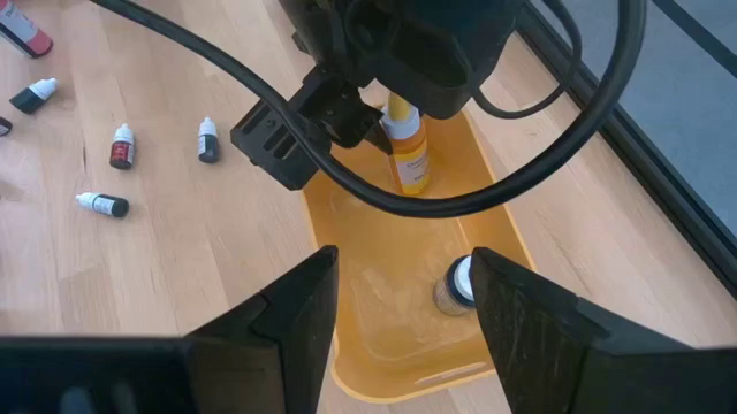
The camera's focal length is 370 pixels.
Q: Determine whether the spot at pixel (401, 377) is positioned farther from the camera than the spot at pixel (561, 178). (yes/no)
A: No
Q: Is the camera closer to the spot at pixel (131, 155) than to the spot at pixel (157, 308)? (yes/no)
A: No
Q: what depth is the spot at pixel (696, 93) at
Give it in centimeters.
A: Depth: 136 cm.
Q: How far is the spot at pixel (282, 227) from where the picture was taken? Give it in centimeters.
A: It's roughly 35 cm from the lens.
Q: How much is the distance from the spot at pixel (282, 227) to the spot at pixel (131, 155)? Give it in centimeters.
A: It's about 18 cm.
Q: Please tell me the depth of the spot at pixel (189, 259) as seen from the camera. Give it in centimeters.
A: About 34 cm from the camera.
